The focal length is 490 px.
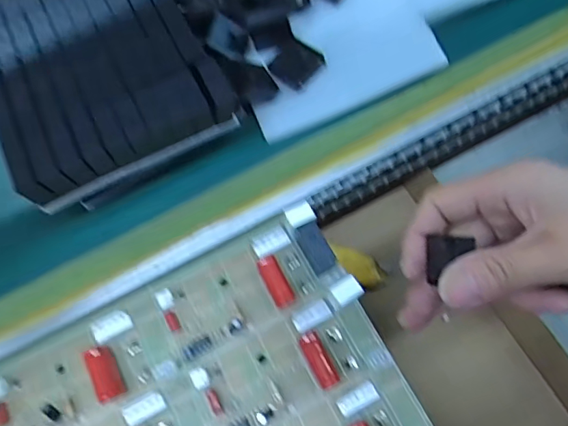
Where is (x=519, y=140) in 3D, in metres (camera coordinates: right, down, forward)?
(0.187, -0.058, 0.405)

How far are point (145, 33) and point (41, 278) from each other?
0.469 ft

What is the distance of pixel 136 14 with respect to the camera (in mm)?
248

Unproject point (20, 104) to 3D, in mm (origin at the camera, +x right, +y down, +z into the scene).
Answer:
(-129, -53, 230)

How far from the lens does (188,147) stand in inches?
10.02

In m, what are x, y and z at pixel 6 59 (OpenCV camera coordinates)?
(-0.143, -0.079, 0.241)

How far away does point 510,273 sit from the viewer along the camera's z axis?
0.22m

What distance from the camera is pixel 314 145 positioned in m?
0.28

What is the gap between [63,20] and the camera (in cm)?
25.0

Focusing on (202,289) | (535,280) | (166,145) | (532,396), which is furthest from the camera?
(532,396)

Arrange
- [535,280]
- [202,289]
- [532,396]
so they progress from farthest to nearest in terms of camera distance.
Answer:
[532,396] > [202,289] > [535,280]

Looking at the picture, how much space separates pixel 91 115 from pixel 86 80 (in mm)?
20

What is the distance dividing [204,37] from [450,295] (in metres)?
0.20

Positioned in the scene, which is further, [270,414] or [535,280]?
[270,414]

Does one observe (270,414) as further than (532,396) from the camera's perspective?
No

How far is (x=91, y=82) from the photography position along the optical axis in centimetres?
23.3

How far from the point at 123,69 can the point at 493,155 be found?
11.90 inches

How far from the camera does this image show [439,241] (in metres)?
0.25

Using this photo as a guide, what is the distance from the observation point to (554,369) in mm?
340

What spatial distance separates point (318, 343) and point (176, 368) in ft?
0.25

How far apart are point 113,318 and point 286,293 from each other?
94 millimetres

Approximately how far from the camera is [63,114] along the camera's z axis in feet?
0.75
